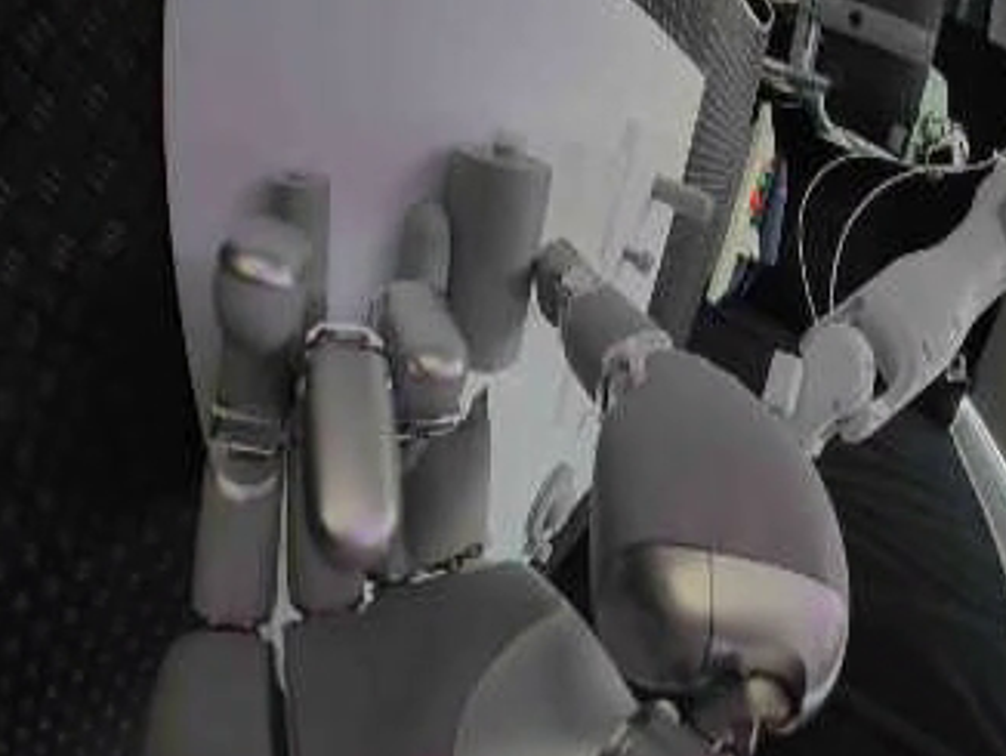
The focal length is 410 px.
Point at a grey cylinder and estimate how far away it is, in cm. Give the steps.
Pixel: (495, 195)
Opposite edges: (452, 256), (535, 256)
Size in the image = 535 − 452 = 83 px
Real size ≈ 2.6 cm
Distance = focal length × real size ÷ size in the image = 410 × 2.6 ÷ 83 = 12.8 cm
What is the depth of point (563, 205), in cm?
19.3
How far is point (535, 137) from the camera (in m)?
0.162
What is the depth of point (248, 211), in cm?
8.8
